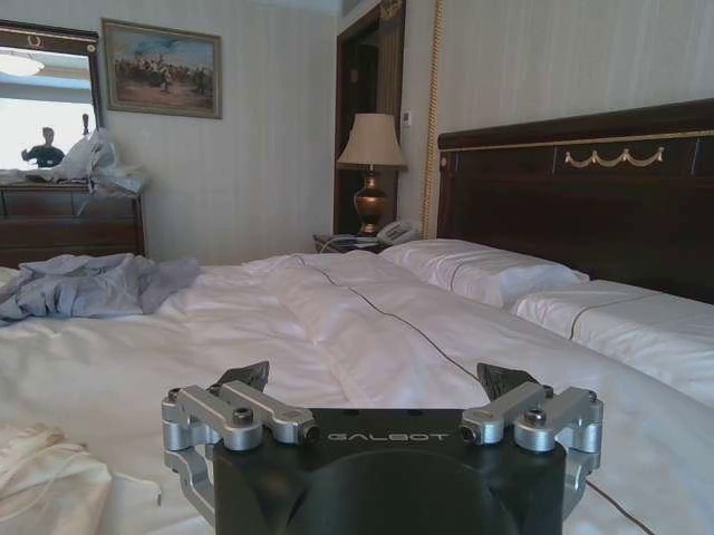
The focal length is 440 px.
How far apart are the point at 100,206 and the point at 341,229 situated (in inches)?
74.11

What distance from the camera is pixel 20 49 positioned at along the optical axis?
2862 millimetres

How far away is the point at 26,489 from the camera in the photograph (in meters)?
0.474

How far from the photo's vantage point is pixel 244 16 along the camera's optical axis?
11.059ft

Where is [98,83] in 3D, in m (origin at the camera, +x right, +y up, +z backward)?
(-1.801, 1.339, -3.078)

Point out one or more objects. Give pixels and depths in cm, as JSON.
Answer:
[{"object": "clothes", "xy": [50, 480], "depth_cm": 48.7}]

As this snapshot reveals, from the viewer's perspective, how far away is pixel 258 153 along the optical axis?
3.630 m

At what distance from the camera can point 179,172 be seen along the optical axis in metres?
3.435

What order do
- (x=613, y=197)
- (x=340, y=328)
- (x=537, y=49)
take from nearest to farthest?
1. (x=340, y=328)
2. (x=613, y=197)
3. (x=537, y=49)

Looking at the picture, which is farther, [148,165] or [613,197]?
[148,165]

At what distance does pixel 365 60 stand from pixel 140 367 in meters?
3.437

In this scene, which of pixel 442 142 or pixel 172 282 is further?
pixel 442 142

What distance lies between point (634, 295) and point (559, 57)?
0.990 meters

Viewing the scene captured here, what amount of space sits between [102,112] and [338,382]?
3222 millimetres

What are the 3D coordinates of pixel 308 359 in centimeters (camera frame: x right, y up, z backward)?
(-8.8, -17.8, -88.1)

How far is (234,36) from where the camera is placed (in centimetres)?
337.2

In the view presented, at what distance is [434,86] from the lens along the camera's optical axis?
2.391 meters

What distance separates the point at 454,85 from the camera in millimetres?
2232
